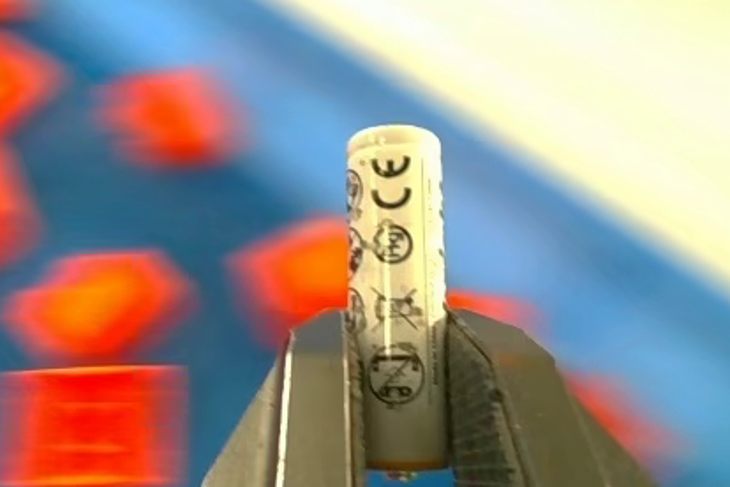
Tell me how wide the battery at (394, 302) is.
1.3cm
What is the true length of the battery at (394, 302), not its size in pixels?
4.7cm
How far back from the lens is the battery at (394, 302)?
9.2cm
